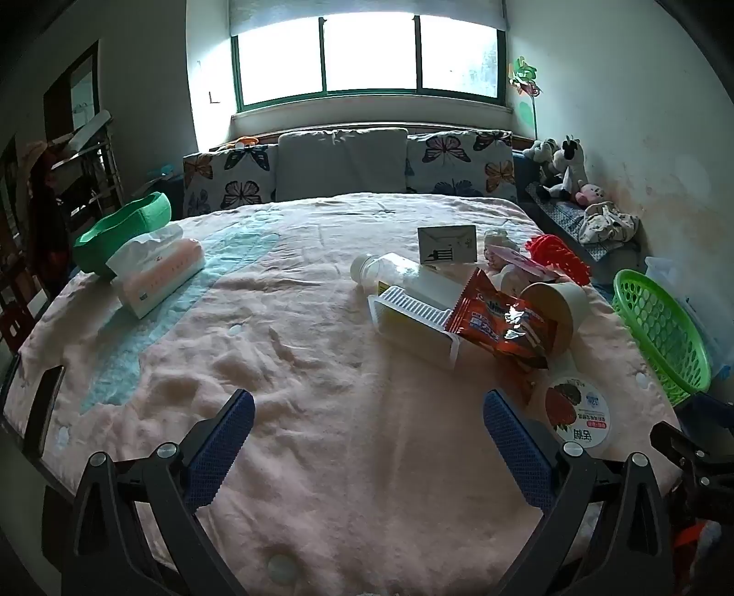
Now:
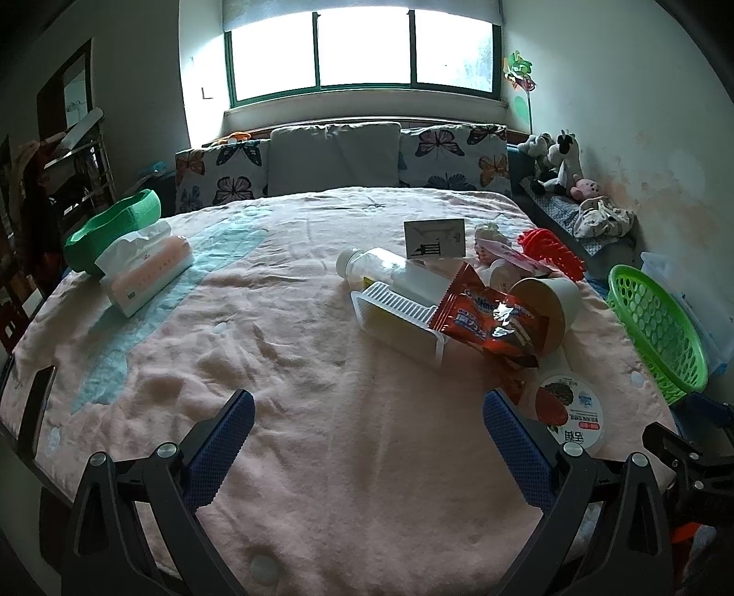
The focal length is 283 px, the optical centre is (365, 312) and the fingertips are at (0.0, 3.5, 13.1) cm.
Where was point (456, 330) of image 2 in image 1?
[470, 333]
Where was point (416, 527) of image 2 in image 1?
[434, 524]
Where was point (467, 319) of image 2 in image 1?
[481, 322]
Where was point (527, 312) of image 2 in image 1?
[537, 316]
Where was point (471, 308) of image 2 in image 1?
[484, 311]
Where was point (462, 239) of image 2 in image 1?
[473, 245]
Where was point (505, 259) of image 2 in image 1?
[515, 265]
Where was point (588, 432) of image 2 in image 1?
[596, 430]
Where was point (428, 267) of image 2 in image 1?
[440, 272]
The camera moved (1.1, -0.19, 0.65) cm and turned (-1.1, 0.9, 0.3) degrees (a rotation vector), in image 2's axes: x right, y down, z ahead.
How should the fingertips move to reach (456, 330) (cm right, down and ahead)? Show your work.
Same point in image 1: (470, 333)
Lens distortion: too large to triangulate
Depth ≈ 19.6 cm
Right of the camera ≈ 6.5 cm
Down from the camera ≈ 1.3 cm
Offset = (right, down, depth) − fingertips = (6.5, 1.3, 19.6) − (0.0, 3.5, 13.1) = (6.5, -2.2, 6.5) cm
If I closed now, would that point be between the fingertips? no
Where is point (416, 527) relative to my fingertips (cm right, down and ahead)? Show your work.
Same point in image 1: (434, 524)
Lens distortion: too large to triangulate
Depth ≈ 14.3 cm
Right of the camera ≈ 3.3 cm
Down from the camera ≈ 14.0 cm
Offset = (right, down, depth) − fingertips = (3.3, 14.0, 14.3) − (0.0, 3.5, 13.1) = (3.3, 10.5, 1.2) cm
If I closed now, would that point be between the fingertips? no
